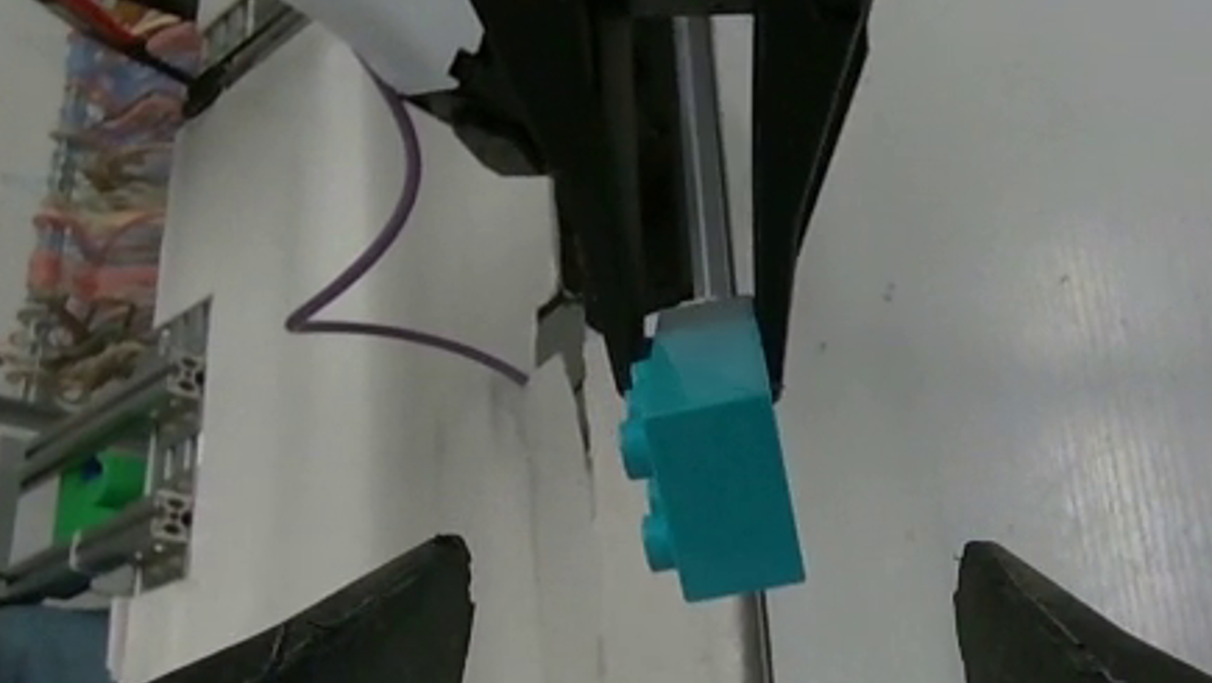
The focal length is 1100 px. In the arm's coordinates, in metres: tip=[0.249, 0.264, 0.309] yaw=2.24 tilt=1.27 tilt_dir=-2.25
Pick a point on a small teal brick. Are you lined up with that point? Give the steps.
Small teal brick: pixel (700, 433)
Where the gripper would land if it went straight down: (789, 586)
Gap right in the image ≈ -0.004 m
Gap up in the image ≈ 0.020 m
Image right, in the arm's axes = (cos(yaw), sin(yaw)) = (cos(2.24), sin(2.24)) = (-0.620, 0.784)
Image up, in the arm's axes = (-sin(yaw), cos(yaw)) = (-0.784, -0.620)
Move = gap right * image right + gap up * image up = -0.004 * (-0.620, 0.784) + 0.020 * (-0.784, -0.620) = (-0.013, -0.016) m
Target = tip + move = (0.249, 0.264) + (-0.013, -0.016) = (0.236, 0.248) m
Distance to move = sqrt((-0.013)^2 + (-0.016)^2) = 0.021 m
Lined up (within 0.02 m)? 0.021 >= 0.02, so no
